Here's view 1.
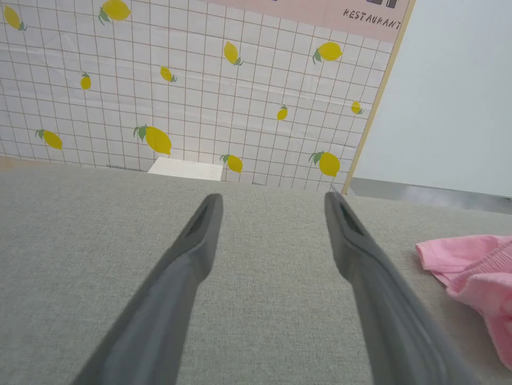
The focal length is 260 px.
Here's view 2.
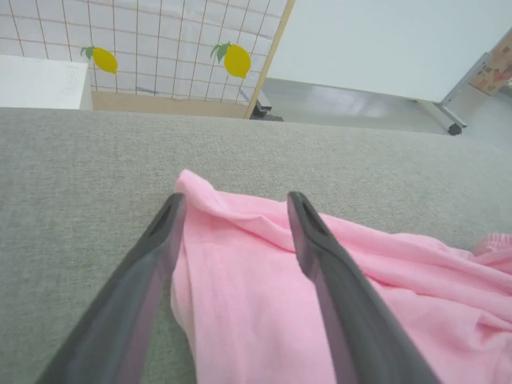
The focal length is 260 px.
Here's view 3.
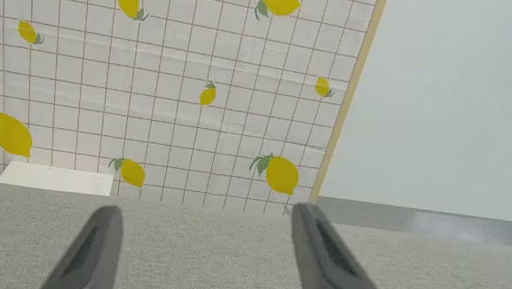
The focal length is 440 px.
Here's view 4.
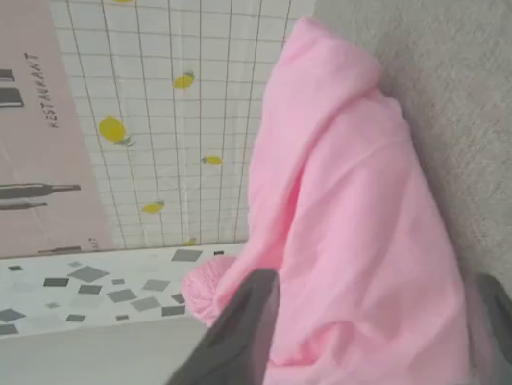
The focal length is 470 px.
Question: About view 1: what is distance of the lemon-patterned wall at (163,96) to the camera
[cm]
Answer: 79.1 centimeters.

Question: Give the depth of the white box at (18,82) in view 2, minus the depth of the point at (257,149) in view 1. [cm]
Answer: -42.5 centimeters.

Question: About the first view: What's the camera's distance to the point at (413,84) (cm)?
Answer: 92.0 centimeters.

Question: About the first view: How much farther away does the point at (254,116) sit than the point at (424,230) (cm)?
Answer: 46.1 centimeters.

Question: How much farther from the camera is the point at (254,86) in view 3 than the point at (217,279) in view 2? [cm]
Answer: 78.9 centimeters.

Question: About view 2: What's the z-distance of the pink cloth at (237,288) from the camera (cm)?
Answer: 13.0 centimeters.

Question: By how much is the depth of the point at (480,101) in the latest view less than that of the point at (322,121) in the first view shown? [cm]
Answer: 70.6 centimeters.

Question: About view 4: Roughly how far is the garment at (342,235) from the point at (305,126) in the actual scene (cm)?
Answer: 4.2 centimeters.

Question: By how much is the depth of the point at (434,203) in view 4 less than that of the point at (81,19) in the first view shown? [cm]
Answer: 51.9 centimeters.

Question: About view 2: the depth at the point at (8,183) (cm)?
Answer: 14.0 centimeters.

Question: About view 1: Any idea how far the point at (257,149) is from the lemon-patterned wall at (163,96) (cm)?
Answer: 33.5 centimeters.

